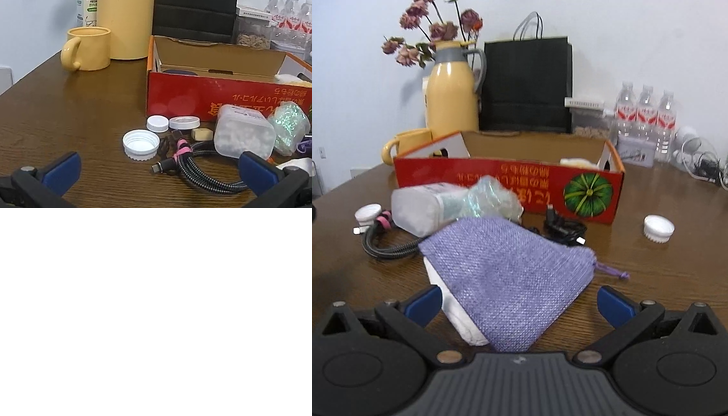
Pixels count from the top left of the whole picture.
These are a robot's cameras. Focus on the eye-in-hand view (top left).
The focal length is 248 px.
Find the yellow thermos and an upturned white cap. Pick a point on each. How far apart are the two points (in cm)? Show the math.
Yellow thermos: pixel (126, 3), depth ≈ 52.5 cm
Upturned white cap: pixel (140, 144), depth ≈ 26.9 cm
Offset in the image plane ≈ 26.1 cm
Depth offset = 52.5 − 26.9 = 25.6 cm
Straight-line distance = √(offset in the image plane² + depth offset²) = √(26.1² + 25.6²) = 36.6 cm
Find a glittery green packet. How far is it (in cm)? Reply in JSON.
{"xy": [291, 128], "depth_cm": 27.4}
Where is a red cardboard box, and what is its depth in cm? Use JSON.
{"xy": [228, 96], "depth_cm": 33.1}
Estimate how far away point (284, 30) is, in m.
0.724
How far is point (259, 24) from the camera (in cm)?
64.4
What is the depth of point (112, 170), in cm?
25.0
